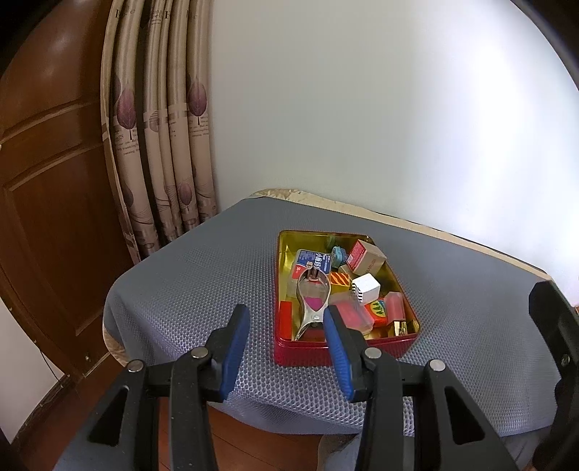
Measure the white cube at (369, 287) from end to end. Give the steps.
Real span ≈ 3.5 cm
Endpoints: (355, 293), (379, 283)
Span in the image = √((379 - 355)² + (293 - 283)²) = 26 px
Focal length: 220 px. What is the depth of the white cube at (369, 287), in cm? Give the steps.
Distance from the camera = focal length × real span / span in the image = 220 × 3.5 / 26 = 29.6 cm
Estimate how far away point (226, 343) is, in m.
0.083
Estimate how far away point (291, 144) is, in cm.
66.0
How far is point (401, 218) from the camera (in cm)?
63.1
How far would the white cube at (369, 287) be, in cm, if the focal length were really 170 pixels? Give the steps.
Distance from the camera = focal length × real span / span in the image = 170 × 3.5 / 26 = 22.9 cm
